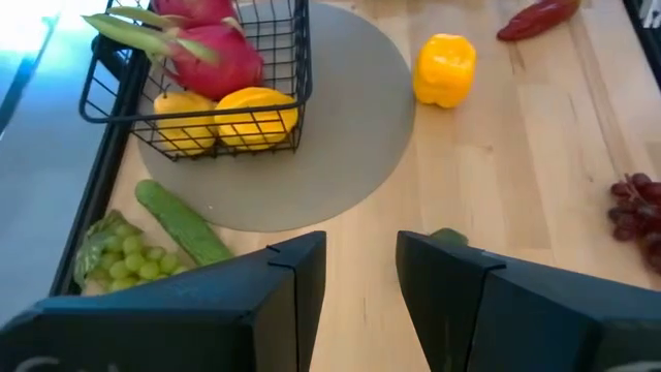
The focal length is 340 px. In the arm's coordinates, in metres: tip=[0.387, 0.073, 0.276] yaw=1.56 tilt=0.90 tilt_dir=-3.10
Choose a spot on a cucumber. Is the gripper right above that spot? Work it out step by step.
Cucumber: pixel (182, 222)
Where the gripper would land: (363, 347)
Offset right in the picture: about -0.192 m
Offset up in the picture: about 0.120 m
Picture right, in the arm's axes = (cos(yaw), sin(yaw)) = (cos(1.56), sin(1.56)) = (0.011, 1.000)
Picture up, in the arm's axes = (-sin(yaw), cos(yaw)) = (-1.000, 0.011)
Move = offset right * picture right + offset up * picture up = -0.192 * (0.011, 1.000) + 0.120 * (-1.000, 0.011) = (-0.122, -0.191) m
Target = tip + move = (0.387, 0.073) + (-0.122, -0.191) = (0.265, -0.118) m
Distance to move = sqrt((-0.122)^2 + (-0.191)^2) = 0.227 m
Lined up (within 0.02 m)? 0.227 >= 0.02, so no
